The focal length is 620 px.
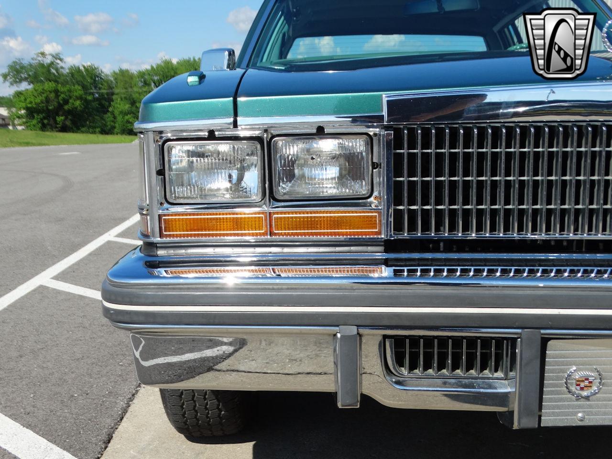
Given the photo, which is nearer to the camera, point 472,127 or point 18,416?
point 472,127

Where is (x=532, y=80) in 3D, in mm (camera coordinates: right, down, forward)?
(643, -422, 1746)

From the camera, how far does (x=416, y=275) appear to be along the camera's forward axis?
1732 mm

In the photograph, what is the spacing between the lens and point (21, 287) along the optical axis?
461 centimetres

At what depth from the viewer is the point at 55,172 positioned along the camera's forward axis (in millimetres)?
13586

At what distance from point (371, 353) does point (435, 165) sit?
0.58 m

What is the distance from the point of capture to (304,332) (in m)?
1.72

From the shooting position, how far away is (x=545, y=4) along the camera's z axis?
3125mm

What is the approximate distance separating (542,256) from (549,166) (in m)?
0.27

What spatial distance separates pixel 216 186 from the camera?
195 cm

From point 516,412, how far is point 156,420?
1.58m

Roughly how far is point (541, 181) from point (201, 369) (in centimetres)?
114

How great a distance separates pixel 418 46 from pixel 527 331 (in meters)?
1.82

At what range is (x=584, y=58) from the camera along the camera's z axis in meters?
1.84

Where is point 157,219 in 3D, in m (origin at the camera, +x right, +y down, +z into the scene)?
(-0.47, -0.03, 1.96)

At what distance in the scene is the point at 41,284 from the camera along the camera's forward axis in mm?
4695

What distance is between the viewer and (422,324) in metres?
1.68

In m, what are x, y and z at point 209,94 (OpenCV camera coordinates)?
(-0.29, -0.41, 1.86)

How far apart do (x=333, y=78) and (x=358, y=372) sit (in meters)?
0.87

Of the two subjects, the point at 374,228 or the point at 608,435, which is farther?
the point at 608,435
